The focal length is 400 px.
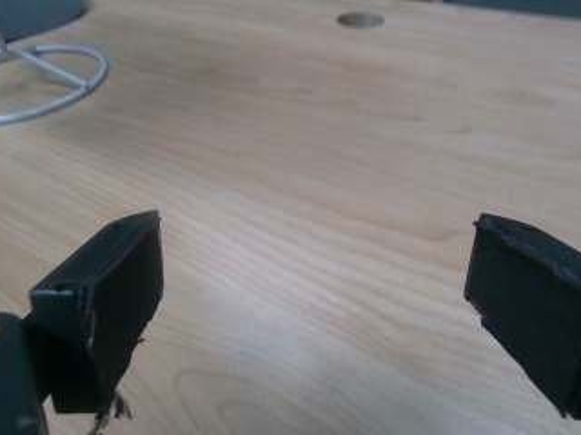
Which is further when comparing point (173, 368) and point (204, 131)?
point (204, 131)

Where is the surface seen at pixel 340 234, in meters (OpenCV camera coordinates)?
(0.025, 0.009, 0.202)

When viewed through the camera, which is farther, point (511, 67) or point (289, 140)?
point (511, 67)

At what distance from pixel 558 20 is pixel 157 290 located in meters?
0.483

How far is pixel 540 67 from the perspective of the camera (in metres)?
0.330

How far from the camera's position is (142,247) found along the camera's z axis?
80 millimetres

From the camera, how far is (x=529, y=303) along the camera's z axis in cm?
7.7

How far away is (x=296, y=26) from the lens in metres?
0.408

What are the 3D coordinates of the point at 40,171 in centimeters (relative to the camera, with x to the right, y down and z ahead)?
(-15.9, -2.9, 24.3)

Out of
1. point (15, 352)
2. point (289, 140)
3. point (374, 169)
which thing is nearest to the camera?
point (15, 352)

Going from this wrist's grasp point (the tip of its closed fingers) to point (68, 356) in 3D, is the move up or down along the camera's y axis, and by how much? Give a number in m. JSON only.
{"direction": "down", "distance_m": 0.017}

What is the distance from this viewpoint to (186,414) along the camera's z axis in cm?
14.1

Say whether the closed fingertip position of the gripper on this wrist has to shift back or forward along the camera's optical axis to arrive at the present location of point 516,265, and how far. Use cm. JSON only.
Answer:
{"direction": "back", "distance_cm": 3.3}

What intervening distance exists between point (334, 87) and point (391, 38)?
114mm

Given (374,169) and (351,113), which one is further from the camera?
(351,113)

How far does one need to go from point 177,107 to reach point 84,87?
85 mm

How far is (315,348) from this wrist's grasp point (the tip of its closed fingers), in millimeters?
66

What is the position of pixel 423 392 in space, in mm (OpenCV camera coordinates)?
(49, 64, 146)

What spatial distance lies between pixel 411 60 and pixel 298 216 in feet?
0.702

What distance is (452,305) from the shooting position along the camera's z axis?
172 millimetres

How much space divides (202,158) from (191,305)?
0.109 meters

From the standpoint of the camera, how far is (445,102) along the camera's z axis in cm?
29.4

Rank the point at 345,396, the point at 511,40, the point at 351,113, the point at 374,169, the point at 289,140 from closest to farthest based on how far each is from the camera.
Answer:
the point at 345,396
the point at 374,169
the point at 289,140
the point at 351,113
the point at 511,40

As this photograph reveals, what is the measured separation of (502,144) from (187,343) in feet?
0.735

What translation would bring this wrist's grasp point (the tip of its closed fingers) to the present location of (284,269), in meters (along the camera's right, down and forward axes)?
(-0.008, 0.018, 0.075)

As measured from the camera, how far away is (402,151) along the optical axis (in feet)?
0.825

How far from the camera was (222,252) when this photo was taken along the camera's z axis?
194mm
